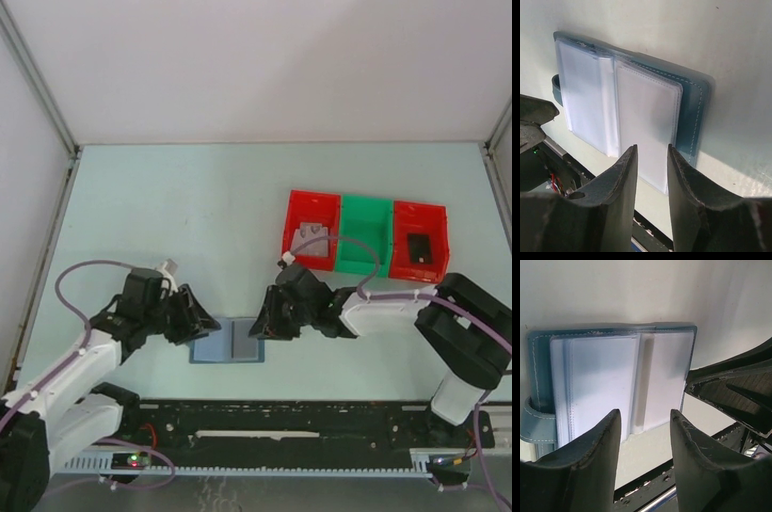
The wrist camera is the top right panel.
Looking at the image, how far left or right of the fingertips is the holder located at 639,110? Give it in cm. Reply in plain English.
0.9 cm to the left, more or less.
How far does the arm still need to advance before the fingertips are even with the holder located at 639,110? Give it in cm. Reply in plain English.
The holder located at 639,110: 3.0 cm.
